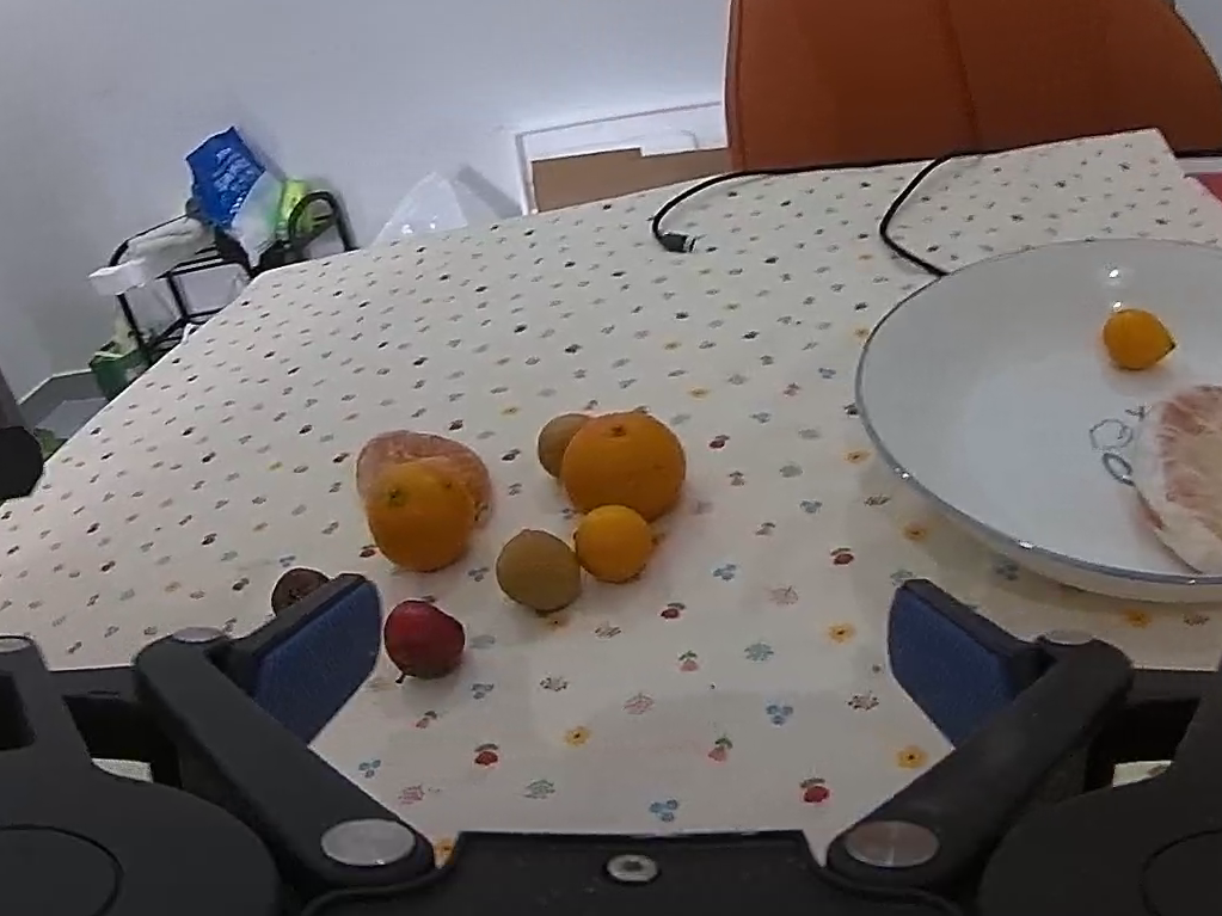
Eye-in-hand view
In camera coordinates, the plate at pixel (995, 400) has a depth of 32 cm.
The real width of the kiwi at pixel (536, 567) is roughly 3 cm.
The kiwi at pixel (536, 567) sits 28 cm from the camera.
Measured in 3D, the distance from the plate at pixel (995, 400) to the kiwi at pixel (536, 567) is 18 cm.
